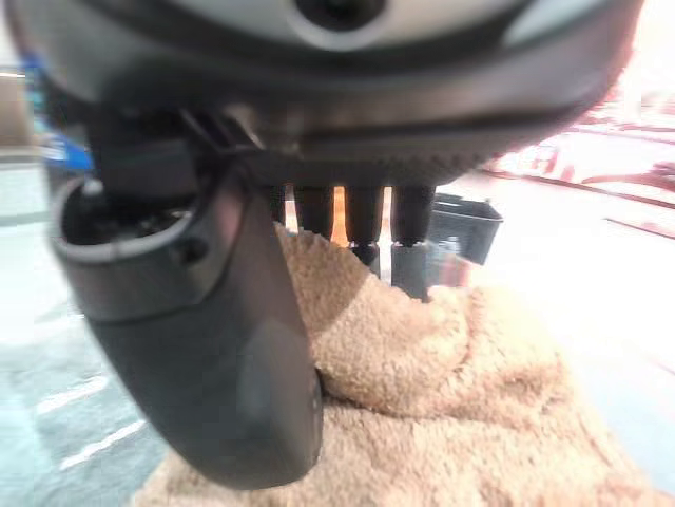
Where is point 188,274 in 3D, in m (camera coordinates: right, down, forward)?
(-0.021, 0.001, 0.047)

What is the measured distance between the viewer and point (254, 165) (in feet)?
0.207

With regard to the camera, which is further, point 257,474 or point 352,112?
point 257,474

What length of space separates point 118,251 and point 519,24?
0.062m

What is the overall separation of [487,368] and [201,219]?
83 millimetres

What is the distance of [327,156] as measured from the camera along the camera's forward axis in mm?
62

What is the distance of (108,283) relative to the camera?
0.150 feet

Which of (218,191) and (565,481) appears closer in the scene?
(218,191)

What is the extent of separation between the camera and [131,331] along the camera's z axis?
1.95 inches

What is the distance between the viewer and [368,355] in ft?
0.276

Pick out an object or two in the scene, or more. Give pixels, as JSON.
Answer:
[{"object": "dark basket", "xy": [463, 224]}, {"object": "tan cloth", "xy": [443, 402]}]

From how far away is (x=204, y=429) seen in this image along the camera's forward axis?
0.200ft

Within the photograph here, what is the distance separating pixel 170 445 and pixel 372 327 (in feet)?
0.171

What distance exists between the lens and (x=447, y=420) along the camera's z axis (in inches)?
3.46

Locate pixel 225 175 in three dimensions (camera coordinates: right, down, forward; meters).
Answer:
(-0.017, -0.014, 0.051)

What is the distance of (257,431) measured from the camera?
0.064 m

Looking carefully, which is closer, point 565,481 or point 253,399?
point 253,399

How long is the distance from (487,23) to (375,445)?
0.091 m
